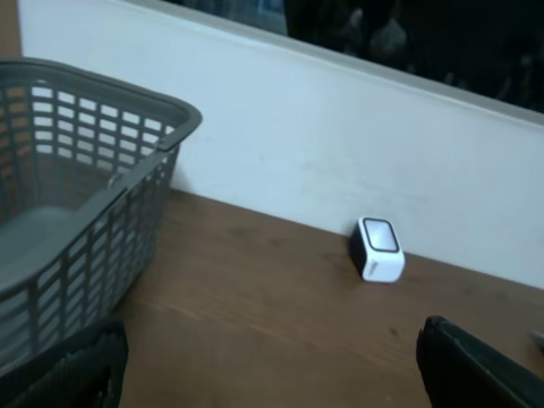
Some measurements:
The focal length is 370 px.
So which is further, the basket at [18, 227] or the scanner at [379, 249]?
the scanner

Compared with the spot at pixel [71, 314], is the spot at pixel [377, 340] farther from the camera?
yes

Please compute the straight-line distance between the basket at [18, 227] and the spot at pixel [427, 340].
67.6cm

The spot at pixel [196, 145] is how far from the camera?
79.9cm

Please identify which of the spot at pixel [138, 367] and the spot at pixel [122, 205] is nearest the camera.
the spot at pixel [122, 205]

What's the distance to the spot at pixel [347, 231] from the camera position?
87.5cm

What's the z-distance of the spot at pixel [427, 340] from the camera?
9.1cm

